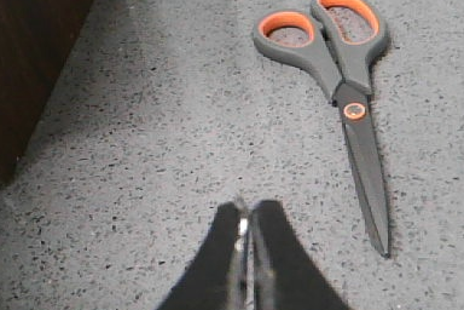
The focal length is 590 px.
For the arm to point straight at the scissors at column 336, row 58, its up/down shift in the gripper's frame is 3.8 cm down.
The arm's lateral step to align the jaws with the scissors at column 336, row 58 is 5.4 cm to the right.
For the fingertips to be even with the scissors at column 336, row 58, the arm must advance 23.2 cm.
